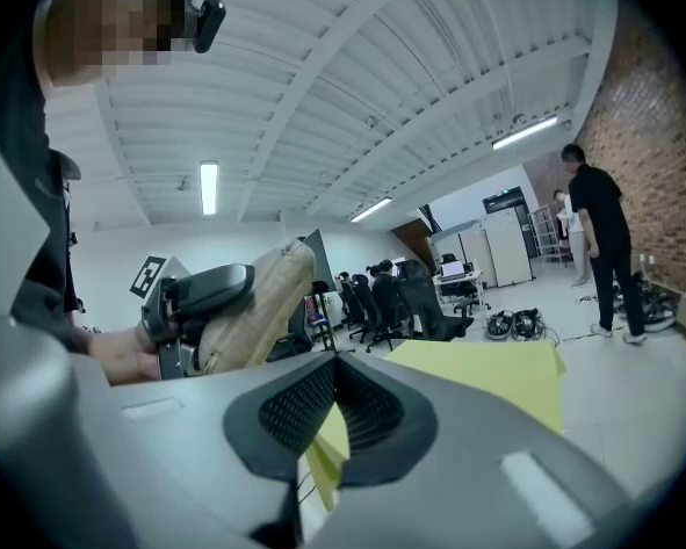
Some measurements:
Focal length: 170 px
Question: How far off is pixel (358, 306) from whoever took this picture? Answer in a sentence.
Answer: The camera is separated from pixel (358, 306) by 282.6 cm.

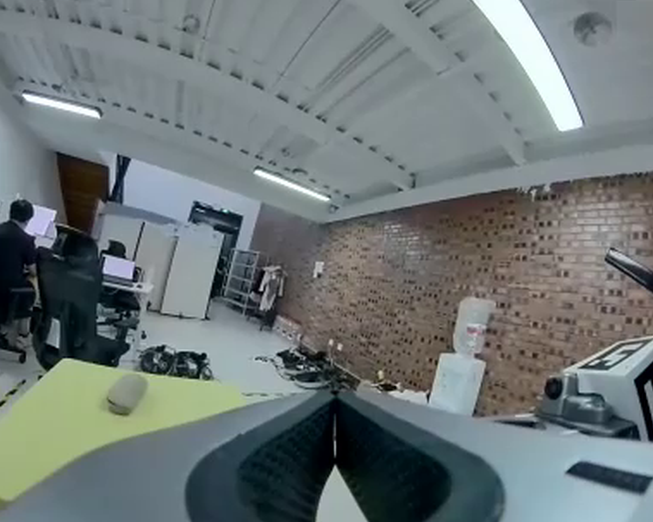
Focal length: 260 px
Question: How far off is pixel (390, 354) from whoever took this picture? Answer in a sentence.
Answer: The camera is separated from pixel (390, 354) by 291.9 cm.

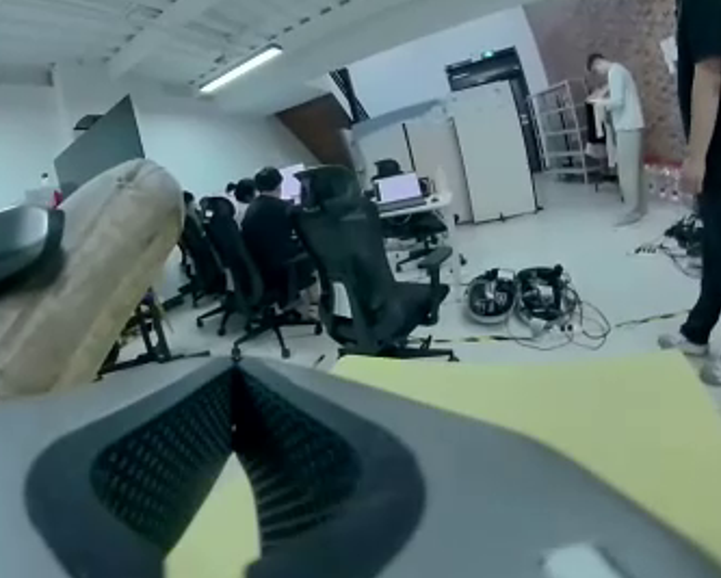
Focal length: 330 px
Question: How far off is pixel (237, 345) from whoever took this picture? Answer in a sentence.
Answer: The camera is separated from pixel (237, 345) by 229.0 cm.

